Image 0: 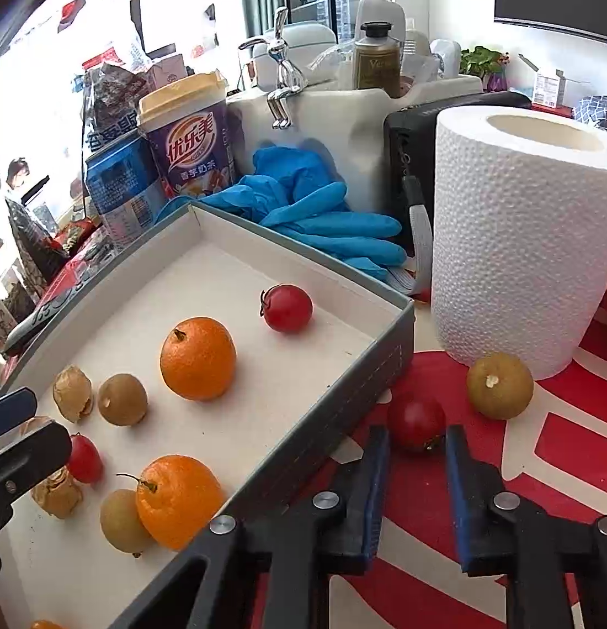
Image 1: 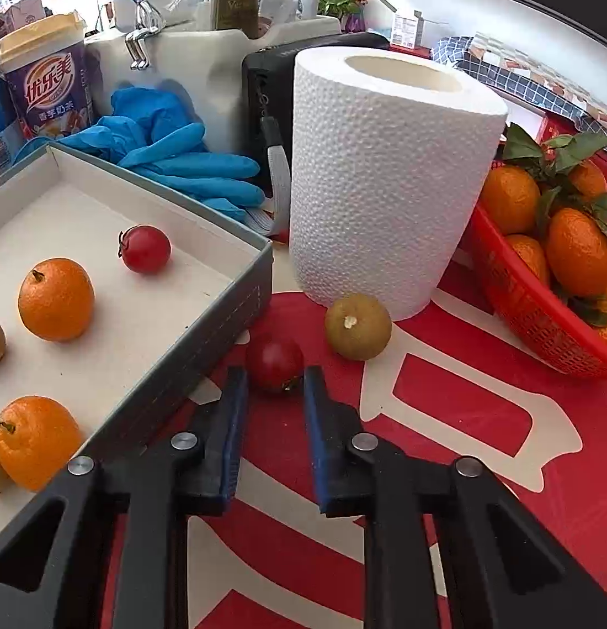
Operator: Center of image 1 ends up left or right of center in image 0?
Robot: Right
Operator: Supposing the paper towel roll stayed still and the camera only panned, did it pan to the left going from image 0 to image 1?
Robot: No
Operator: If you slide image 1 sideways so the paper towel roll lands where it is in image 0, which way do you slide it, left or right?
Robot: Right
